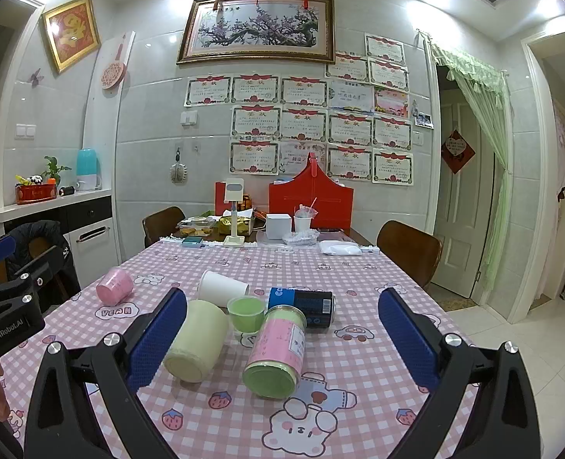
In this photo, of the phone stand @ (235,218) and the small green cup @ (245,312), the more distant one is the phone stand.
In this photo, of the pink cup @ (114,286) and the pink-and-green jar @ (278,351), the more distant one is the pink cup.
In this photo, of point (482,172) and the white paper cup @ (222,287), the more distant one is point (482,172).
In this photo, of point (342,119) and the cream cup @ (197,342), the more distant one is point (342,119).
In this photo, of the dark blue can @ (302,305) and point (186,97), the more distant one is point (186,97).
The distance from the camera to point (100,99) is 1135mm.
Point (218,47) appears at a camera distance of 1114mm.
Taking depth into account, the pink-and-green jar @ (278,351) and the pink cup @ (114,286) are 355mm apart.
